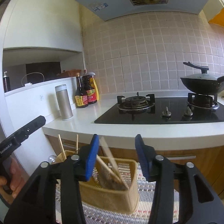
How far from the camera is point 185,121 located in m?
0.320

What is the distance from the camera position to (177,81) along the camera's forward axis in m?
0.690

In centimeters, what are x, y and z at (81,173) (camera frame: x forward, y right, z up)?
(6.3, -2.2, -4.3)

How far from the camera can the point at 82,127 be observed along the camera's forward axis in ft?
1.459

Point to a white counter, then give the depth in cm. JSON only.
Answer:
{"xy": [87, 118], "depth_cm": 53.2}

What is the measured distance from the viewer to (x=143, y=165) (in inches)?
3.03

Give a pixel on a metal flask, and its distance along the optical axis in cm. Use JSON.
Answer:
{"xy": [64, 102], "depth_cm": 54.7}

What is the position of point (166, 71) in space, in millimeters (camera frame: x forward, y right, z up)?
(701, 421, 315)

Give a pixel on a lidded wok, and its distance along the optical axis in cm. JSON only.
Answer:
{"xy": [204, 82], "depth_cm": 32.8}

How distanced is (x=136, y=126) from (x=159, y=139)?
0.110 metres

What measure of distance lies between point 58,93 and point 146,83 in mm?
644

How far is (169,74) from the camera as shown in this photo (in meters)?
0.697

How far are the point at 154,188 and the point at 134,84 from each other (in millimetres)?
764

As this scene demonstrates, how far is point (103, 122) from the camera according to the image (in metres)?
0.451

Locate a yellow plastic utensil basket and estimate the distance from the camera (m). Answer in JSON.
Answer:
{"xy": [111, 196], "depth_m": 0.132}

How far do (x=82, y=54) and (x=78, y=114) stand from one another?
610 mm

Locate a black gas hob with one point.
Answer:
(168, 110)

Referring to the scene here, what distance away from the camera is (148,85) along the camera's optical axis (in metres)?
0.796

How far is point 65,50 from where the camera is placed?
72.8 cm

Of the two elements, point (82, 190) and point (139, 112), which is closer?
point (82, 190)

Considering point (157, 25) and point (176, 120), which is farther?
point (157, 25)

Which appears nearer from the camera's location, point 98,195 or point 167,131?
point 98,195
